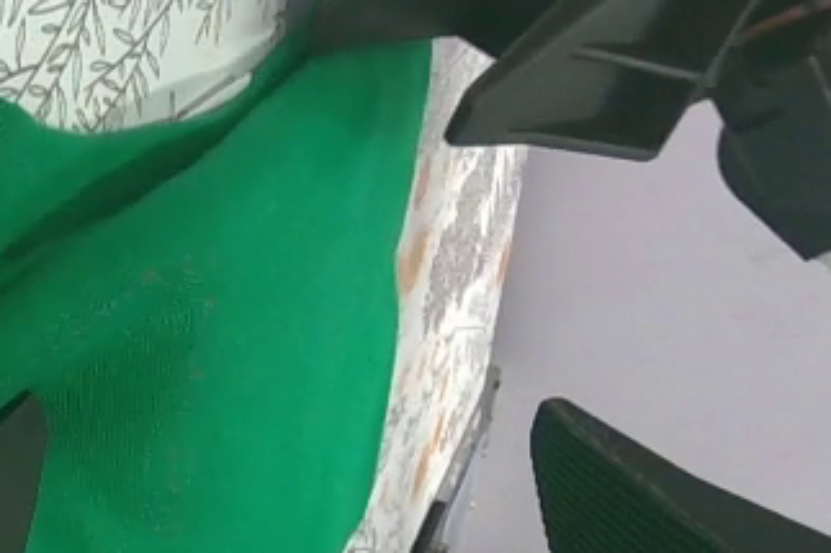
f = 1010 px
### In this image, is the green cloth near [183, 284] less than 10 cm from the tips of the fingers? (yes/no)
Yes.

